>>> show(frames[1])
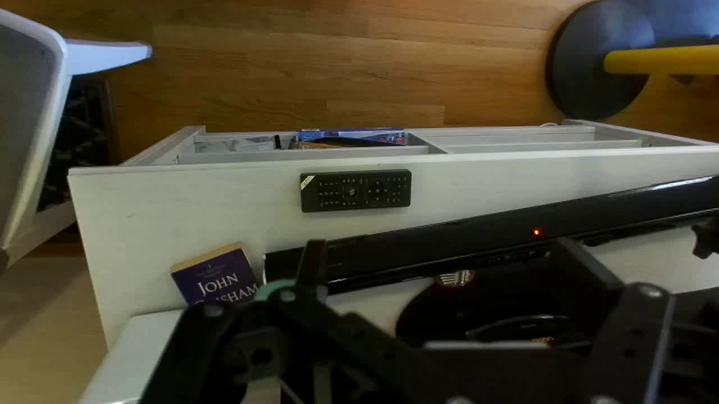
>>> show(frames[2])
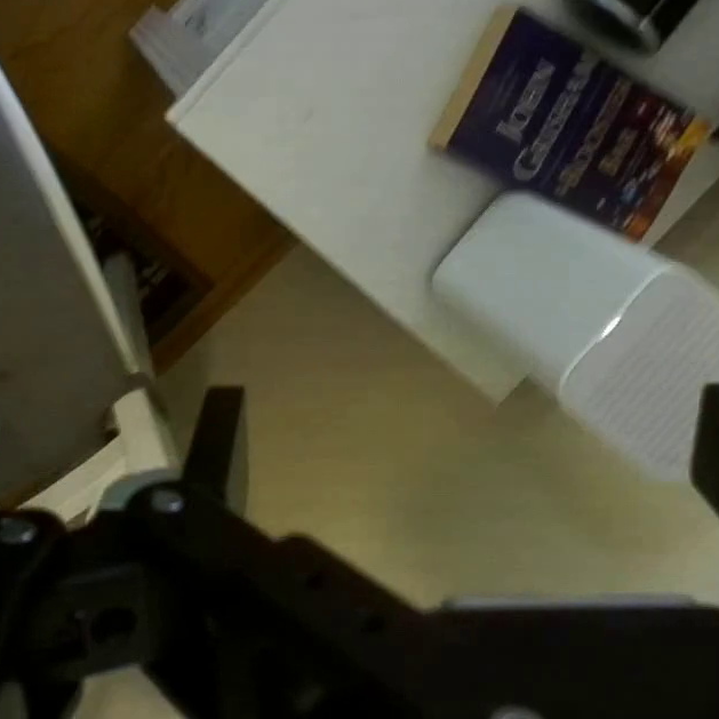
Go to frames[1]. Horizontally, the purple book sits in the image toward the left.
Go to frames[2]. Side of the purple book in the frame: right.
